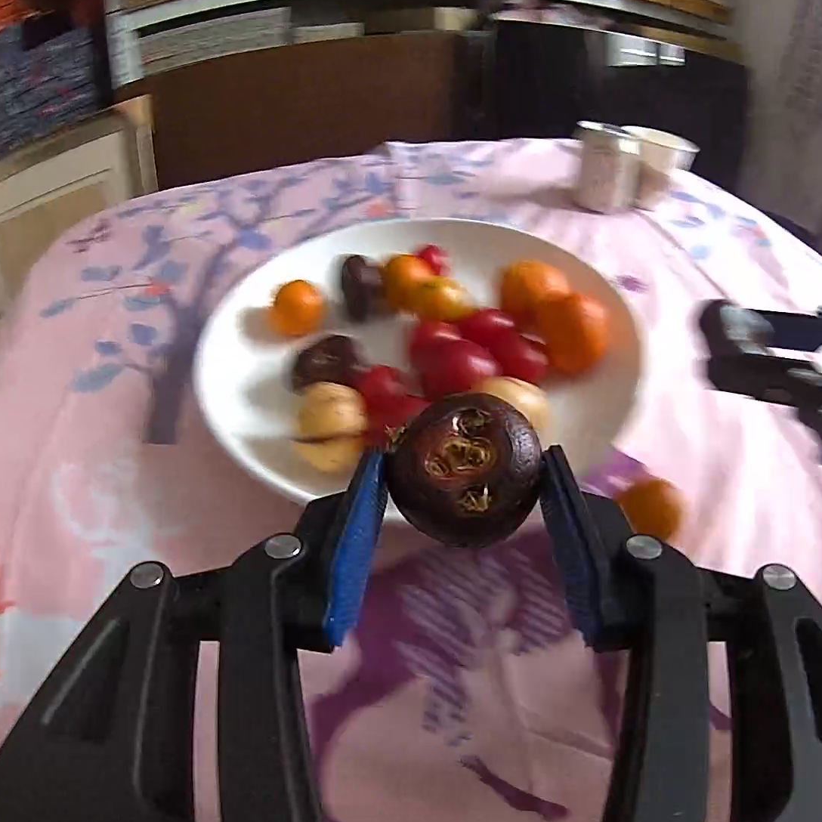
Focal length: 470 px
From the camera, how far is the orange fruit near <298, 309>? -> approx. 27.0 centimetres
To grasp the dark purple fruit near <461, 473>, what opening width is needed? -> approx. 3.9 centimetres
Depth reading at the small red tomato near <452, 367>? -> approx. 21.9 centimetres
